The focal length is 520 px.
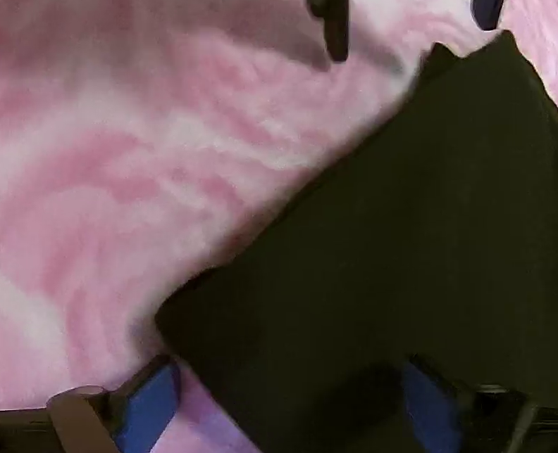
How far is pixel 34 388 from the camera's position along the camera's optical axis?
0.128 m

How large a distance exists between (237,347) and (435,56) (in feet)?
0.606

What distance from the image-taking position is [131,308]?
0.151 meters

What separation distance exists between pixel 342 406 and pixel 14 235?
109 mm

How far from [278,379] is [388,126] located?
0.118 metres

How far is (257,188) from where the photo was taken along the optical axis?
184 millimetres

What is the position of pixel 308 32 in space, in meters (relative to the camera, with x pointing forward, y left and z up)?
(0.215, -0.013, 0.083)

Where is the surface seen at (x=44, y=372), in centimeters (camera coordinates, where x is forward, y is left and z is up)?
(13.1, 6.5, -4.0)

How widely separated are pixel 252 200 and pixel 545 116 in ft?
0.671

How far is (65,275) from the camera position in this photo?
0.466ft

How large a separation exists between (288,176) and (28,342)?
0.108 m

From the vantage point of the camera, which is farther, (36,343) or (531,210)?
(531,210)

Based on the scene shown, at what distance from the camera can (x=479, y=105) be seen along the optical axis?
0.825 feet

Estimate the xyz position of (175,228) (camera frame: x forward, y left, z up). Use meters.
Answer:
(0.164, 0.033, 0.000)

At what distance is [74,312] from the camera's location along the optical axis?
5.55 inches

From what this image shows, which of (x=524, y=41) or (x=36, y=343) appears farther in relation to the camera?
(x=524, y=41)

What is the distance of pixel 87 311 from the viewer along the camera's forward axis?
0.143m

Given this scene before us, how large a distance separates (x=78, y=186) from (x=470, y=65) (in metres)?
0.209

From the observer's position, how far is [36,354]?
5.17 inches

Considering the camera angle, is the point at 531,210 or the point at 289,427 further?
the point at 531,210

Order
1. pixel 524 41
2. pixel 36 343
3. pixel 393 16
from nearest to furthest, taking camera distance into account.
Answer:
pixel 36 343, pixel 393 16, pixel 524 41

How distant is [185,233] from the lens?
0.166m

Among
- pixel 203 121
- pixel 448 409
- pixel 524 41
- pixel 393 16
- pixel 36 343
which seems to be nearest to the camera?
pixel 448 409
